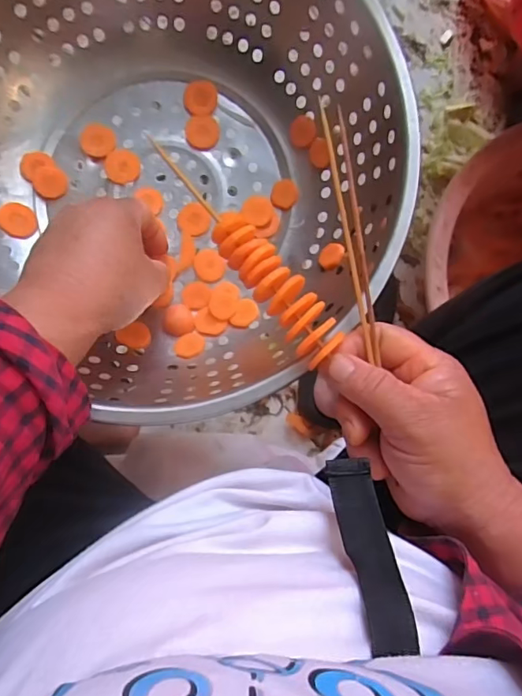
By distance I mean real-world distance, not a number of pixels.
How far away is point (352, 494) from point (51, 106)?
36.2cm

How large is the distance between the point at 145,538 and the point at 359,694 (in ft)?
0.546

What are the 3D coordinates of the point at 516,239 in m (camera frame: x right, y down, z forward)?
(0.334, -0.142, 0.655)

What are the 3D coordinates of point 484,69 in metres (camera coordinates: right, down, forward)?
(0.320, -0.398, 0.720)

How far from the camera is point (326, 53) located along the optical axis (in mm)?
357

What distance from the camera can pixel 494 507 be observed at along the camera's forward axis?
0.832 feet

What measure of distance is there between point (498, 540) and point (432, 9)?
2.455ft

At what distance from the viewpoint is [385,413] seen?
0.258 metres

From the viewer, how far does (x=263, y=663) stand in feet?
0.524

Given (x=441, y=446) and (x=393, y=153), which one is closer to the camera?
(x=441, y=446)

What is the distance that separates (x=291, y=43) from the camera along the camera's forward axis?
372 mm

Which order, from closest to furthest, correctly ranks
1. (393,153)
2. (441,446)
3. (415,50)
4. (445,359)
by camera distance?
(441,446), (445,359), (393,153), (415,50)

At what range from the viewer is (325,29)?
1.139ft

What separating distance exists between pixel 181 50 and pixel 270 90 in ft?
0.250

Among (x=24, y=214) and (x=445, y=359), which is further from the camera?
(x=24, y=214)

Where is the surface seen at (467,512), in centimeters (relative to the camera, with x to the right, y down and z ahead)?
(10.7, 8.5, 25.7)

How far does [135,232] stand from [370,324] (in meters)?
0.157

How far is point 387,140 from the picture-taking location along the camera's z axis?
332 mm

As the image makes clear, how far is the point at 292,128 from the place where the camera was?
39.2 cm

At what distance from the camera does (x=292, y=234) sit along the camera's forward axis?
39.8 centimetres

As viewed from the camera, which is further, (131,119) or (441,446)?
(131,119)

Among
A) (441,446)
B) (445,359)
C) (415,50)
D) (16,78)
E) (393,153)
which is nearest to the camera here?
(441,446)

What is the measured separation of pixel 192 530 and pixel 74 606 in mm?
71
